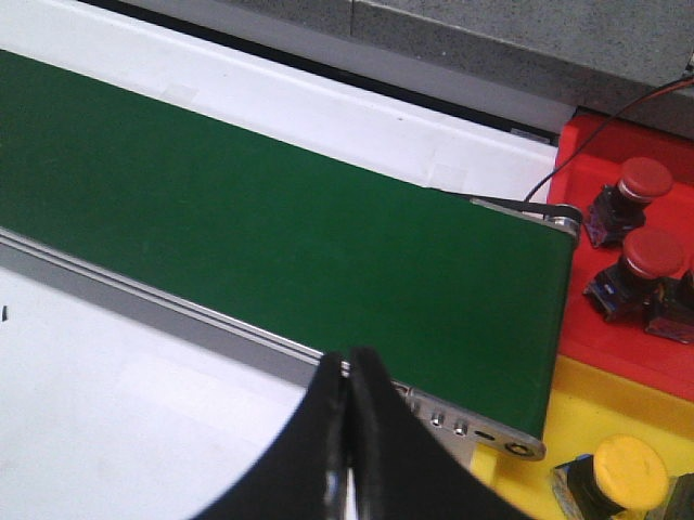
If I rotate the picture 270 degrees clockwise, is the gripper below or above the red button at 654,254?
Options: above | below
below
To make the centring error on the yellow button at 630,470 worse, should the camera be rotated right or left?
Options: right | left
left
